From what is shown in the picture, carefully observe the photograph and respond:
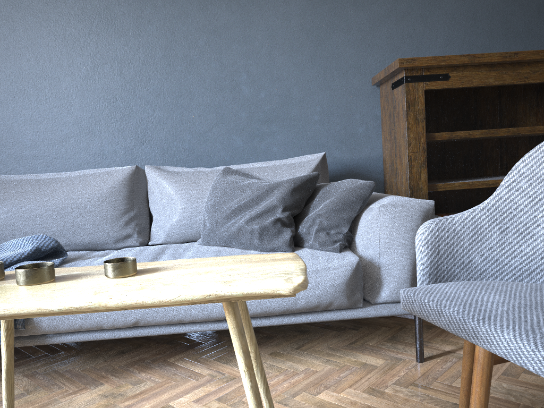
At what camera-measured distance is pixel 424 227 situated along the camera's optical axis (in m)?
1.26

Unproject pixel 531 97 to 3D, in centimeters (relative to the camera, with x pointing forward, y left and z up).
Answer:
(250, -137, 60)

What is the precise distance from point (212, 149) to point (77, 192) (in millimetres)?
716

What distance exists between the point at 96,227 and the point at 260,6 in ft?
4.53

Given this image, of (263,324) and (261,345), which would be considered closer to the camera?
(263,324)

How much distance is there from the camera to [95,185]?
2.13m

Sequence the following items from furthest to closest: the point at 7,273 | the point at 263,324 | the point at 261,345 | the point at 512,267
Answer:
1. the point at 261,345
2. the point at 263,324
3. the point at 512,267
4. the point at 7,273

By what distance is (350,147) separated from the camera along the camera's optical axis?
252cm

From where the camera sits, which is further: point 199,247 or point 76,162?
point 76,162

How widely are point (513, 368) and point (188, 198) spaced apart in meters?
1.43

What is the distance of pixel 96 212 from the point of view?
211 centimetres

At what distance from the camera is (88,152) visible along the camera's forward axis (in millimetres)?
2466

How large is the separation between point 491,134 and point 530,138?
1.72 feet

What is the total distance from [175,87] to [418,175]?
131cm

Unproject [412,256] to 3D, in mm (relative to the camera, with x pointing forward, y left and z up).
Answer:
(1657, -494, -160)

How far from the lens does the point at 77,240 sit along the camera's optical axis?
211 cm

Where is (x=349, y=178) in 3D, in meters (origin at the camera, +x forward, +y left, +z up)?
(2.54, -0.42, 0.18)

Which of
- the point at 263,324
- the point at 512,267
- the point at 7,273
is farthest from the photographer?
the point at 263,324

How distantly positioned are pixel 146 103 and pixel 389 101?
1241 millimetres

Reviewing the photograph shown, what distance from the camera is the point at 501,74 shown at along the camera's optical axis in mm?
2098

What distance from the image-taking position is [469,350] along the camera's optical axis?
1.24 metres

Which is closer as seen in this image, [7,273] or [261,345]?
[7,273]

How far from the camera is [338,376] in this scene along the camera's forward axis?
1645mm
